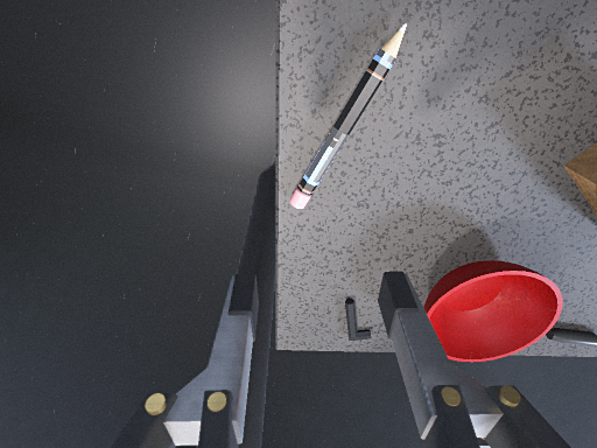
hmm, the hex key... left of my hand or right?
Right

State the lateral offset of the point at x=294, y=279 with respect to the gripper tips. In m, please.
Left 0.009 meters

In this image, is the plug less than 0.5 meters from the tips of the fingers? (Y/N)
Y

how far the pencil from gripper fingers
In m, please.
0.096 meters

fingertips to the bowl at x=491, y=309, forward component along the gripper's axis only (m)?
0.079 meters

What side-to-side motion aligns the claw with the bowl (m)?
Right 0.146 meters

